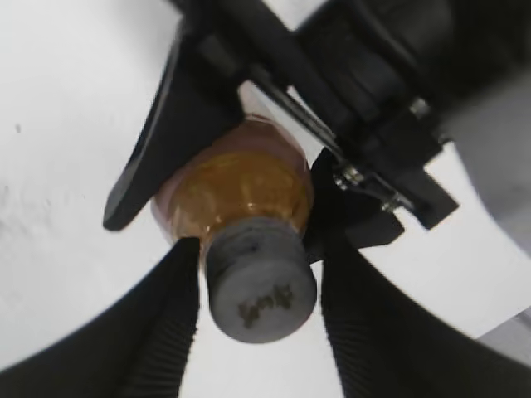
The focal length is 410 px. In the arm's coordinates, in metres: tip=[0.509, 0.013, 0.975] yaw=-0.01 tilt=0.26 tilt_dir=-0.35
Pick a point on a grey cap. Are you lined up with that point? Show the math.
Grey cap: at (261, 294)
Where the gripper would land: (263, 269)
Gap right in the image ~ -0.005 m
Gap up in the image ~ 0.006 m (measured parallel to the ground, though from here the point appears below the landing spot)
Image right, in the arm's axes = (cos(yaw), sin(yaw)) = (cos(-0.01), sin(-0.01)) = (1.000, -0.010)
Image up, in the arm's axes = (-sin(yaw), cos(yaw)) = (0.010, 1.000)
Move = gap right * image right + gap up * image up = -0.005 * (1.000, -0.010) + 0.006 * (0.010, 1.000) = (-0.005, 0.006) m
Target = tip + move = (0.509, 0.013) + (-0.005, 0.006) = (0.504, 0.019) m
Length of the move = sqrt((-0.005)**2 + 0.006**2) = 0.008 m
Lined up (within 0.02 m)? 0.008 < 0.02, so yes
